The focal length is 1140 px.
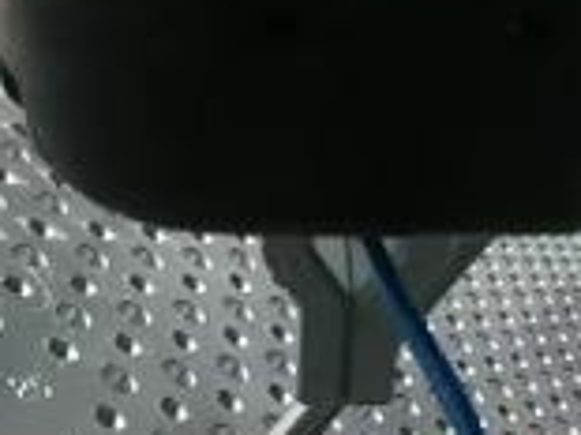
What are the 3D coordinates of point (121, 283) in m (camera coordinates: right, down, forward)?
(-0.042, 0.016, 0.280)

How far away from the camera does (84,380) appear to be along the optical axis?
24.0cm

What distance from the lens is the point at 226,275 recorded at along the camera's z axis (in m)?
0.32

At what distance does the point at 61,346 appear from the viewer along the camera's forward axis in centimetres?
24.6

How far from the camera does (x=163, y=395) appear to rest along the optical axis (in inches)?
9.94

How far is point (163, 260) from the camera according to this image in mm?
301

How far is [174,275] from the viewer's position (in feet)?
0.98

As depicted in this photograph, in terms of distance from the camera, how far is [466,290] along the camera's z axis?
420 mm

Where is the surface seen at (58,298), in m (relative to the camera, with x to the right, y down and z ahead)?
(-0.053, 0.018, 0.259)

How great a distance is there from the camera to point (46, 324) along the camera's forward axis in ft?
0.81

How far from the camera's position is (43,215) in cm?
28.3
